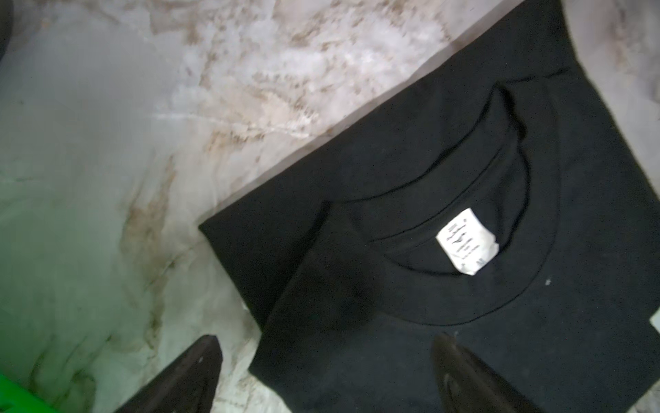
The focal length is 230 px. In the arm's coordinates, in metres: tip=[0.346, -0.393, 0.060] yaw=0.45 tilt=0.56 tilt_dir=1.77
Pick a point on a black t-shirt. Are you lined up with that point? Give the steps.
Black t-shirt: pixel (464, 160)
Where the gripper would land: (319, 320)
Error right in the picture ~ 0.090 m
Error up in the picture ~ 0.083 m
Picture right, in the arm's axes = (cos(yaw), sin(yaw)) = (cos(0.45), sin(0.45)) = (0.900, 0.435)
Picture up, in the arm's axes = (-sin(yaw), cos(yaw)) = (-0.435, 0.900)
Move = error right * picture right + error up * picture up = 0.090 * (0.900, 0.435) + 0.083 * (-0.435, 0.900) = (0.045, 0.114) m
Goal = tip + move = (0.346, -0.393) + (0.045, 0.114) = (0.391, -0.279) m
Distance to move = sqrt(0.045**2 + 0.114**2) = 0.123 m
Lined up (within 0.02 m)? 0.123 >= 0.02, so no
